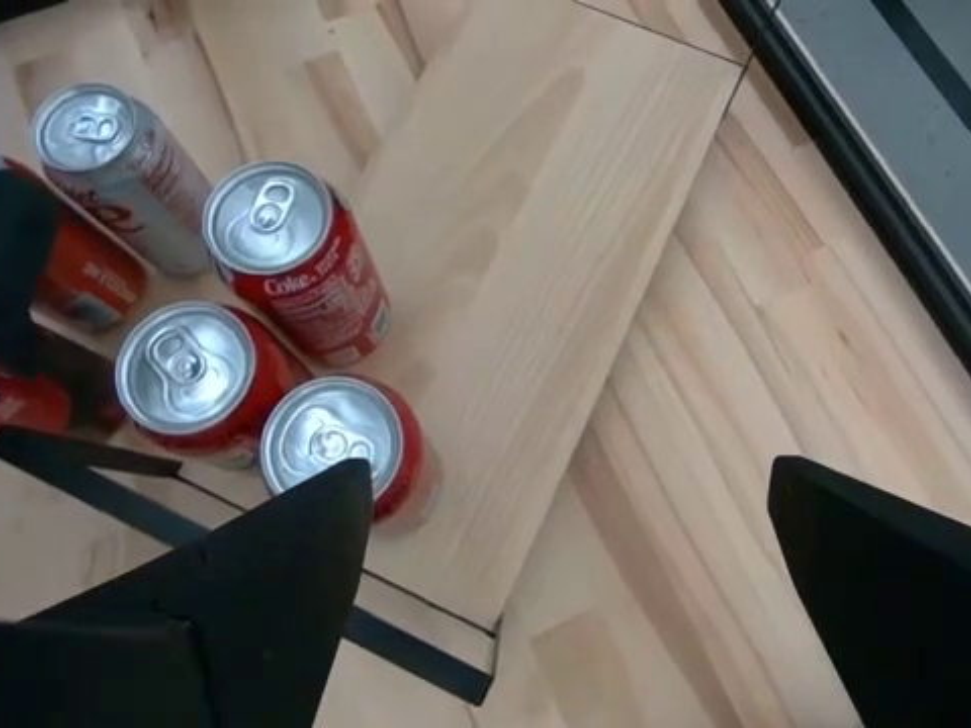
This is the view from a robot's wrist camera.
what's the side-to-side gap from the fingers to the red cola can located at <205, 373>
Measure in centimetres.
13.5 cm to the left

How far forward is the red cola can located at <205, 373>, measured from the fingertips along where the gripper points? Measure in centimetres.
approx. 14.6 cm

